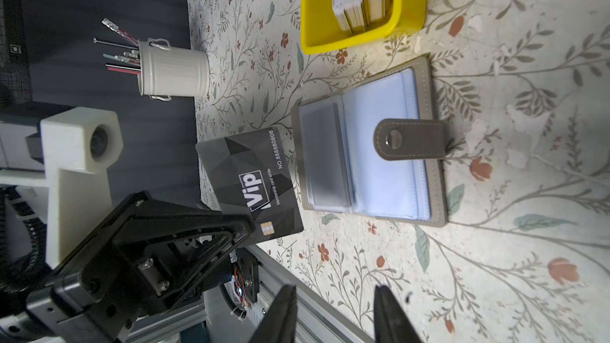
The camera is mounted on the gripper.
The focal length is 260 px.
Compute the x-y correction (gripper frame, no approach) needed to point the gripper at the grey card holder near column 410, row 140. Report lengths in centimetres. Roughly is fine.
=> Go 4 centimetres to the right and 3 centimetres up.
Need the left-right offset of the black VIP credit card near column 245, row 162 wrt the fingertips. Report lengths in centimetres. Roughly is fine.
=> Looks like 6 centimetres to the left.
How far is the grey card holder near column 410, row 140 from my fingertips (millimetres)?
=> Something like 85 millimetres.
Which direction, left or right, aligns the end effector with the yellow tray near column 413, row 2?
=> The yellow tray near column 413, row 2? right.
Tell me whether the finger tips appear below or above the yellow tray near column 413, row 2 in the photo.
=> In the photo, the finger tips are below the yellow tray near column 413, row 2.
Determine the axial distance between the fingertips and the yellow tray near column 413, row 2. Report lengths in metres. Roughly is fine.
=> Still 0.11 metres.
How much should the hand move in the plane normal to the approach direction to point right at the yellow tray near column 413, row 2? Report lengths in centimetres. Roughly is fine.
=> To center the yellow tray near column 413, row 2 on the tool axis, the gripper moves 5 centimetres to the right and 9 centimetres up.
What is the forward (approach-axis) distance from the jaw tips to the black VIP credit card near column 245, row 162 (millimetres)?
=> About 92 millimetres.
